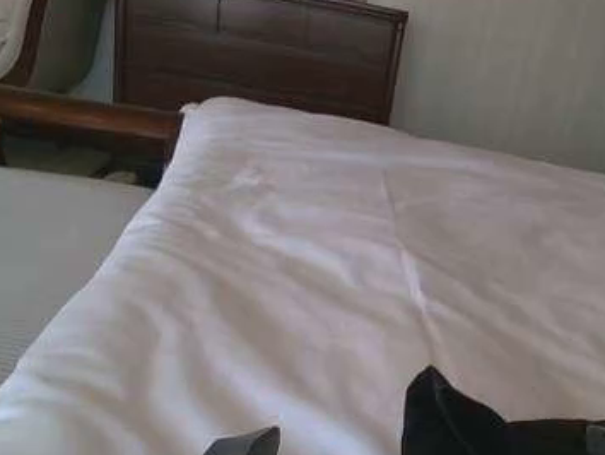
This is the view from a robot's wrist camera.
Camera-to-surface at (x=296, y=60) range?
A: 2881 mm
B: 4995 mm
A

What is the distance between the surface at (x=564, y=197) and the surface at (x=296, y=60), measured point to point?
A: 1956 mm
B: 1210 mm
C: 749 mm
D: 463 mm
A

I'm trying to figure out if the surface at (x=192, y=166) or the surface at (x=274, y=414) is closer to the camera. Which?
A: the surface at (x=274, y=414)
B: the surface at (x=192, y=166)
A

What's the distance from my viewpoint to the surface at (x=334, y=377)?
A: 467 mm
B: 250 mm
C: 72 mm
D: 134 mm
A

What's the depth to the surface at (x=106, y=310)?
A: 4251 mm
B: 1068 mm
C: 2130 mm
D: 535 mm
D

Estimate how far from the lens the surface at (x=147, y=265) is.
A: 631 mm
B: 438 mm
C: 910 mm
A

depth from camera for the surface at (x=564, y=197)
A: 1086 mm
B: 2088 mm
A

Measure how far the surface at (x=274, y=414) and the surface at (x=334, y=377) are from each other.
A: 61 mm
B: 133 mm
A

